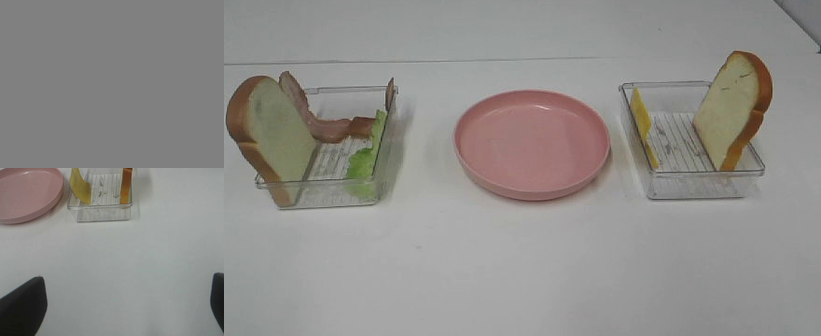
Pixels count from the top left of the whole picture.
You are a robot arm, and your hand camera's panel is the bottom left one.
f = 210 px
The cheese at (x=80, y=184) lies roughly 0.419 meters from the fingertips.
